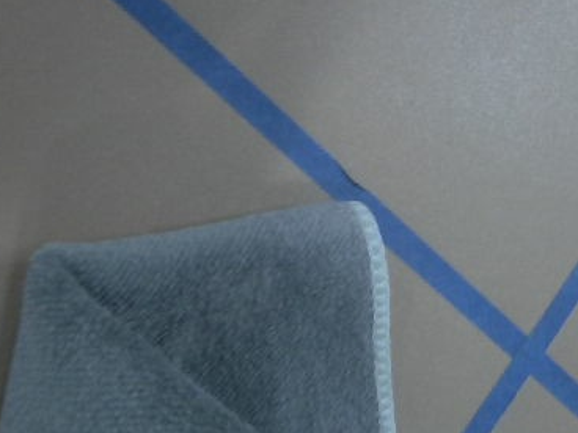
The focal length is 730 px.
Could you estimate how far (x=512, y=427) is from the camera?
0.880ft

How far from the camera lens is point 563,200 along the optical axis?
26.9 centimetres

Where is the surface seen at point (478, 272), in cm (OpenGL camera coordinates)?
(6.8, -2.0, -25.9)

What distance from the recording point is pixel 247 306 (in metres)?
0.224

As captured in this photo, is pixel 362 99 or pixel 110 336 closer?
pixel 110 336

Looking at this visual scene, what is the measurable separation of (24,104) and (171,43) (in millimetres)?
47

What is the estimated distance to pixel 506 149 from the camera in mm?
260

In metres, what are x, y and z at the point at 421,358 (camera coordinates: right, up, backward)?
(0.046, -0.050, -0.254)

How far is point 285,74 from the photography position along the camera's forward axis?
0.763ft

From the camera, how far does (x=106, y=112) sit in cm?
21.6

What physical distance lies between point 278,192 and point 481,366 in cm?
10.0

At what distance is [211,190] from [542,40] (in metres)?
0.133

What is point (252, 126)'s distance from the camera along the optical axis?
23.0 cm

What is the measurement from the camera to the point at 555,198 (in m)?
0.268

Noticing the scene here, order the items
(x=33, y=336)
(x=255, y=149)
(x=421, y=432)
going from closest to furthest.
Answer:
(x=33, y=336) < (x=255, y=149) < (x=421, y=432)

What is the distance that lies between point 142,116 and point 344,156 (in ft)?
0.219

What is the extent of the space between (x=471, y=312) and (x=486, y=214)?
0.117 ft

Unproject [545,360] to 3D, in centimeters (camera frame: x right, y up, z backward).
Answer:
(9.6, -5.4, -27.1)

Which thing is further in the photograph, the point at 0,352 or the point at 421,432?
the point at 421,432

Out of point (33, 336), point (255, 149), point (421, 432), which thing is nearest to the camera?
point (33, 336)

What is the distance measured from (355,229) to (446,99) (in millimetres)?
59

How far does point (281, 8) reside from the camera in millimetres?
231

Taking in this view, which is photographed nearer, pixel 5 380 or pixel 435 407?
pixel 5 380
